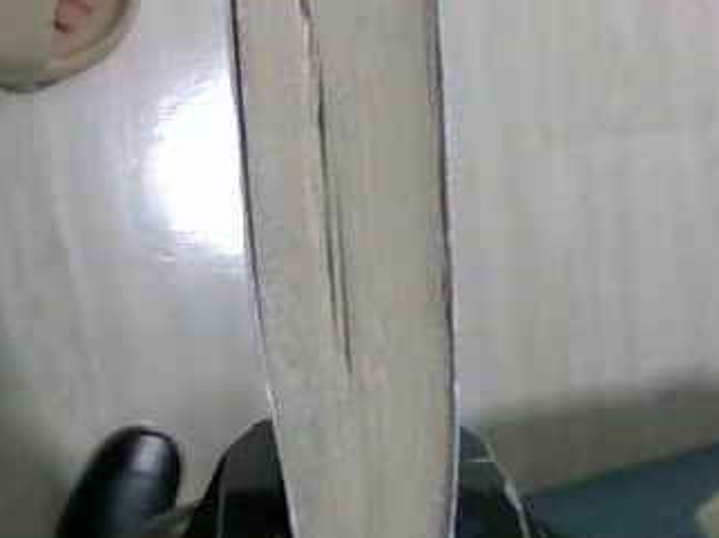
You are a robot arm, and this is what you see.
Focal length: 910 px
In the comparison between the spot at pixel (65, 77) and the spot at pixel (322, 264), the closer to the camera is the spot at pixel (322, 264).
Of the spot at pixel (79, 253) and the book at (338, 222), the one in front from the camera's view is the book at (338, 222).
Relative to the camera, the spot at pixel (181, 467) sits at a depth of 62.7 cm.
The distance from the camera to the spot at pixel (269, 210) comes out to 8.0 cm.
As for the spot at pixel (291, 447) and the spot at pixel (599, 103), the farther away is the spot at pixel (599, 103).
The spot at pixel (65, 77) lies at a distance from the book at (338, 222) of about 54.8 cm.
